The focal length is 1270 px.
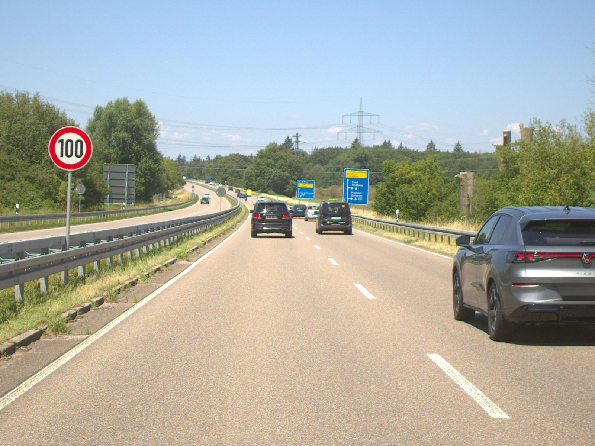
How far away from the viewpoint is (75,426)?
28.6 ft

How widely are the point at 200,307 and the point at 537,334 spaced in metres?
7.00

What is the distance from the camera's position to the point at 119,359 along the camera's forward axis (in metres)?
12.5

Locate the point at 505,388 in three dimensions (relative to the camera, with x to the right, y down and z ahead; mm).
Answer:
(1729, 1369, 10609)

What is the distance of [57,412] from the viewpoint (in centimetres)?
931

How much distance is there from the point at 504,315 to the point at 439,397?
4644 mm

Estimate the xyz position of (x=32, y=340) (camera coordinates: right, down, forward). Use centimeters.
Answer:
(-278, 123, 1337)

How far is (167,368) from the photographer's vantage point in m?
11.8

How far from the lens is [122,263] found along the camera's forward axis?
88.3ft

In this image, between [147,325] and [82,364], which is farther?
[147,325]

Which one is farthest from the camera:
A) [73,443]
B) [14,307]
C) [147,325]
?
[14,307]

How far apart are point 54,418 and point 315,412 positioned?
1.89 metres

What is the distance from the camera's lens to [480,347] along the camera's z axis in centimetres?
1377

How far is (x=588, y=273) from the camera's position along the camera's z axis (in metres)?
12.8

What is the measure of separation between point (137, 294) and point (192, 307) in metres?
2.97

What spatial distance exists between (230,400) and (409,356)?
334 centimetres

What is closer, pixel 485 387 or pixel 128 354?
pixel 485 387

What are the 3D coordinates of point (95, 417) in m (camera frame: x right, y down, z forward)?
(-1.43, 1.38, 9.04)

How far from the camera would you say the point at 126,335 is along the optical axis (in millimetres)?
14791

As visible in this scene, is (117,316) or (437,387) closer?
(437,387)

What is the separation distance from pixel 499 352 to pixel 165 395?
4.41 metres

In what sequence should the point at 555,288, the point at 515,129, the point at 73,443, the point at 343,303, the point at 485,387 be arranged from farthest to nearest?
the point at 515,129, the point at 343,303, the point at 555,288, the point at 485,387, the point at 73,443

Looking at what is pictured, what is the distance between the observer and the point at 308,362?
1236 centimetres
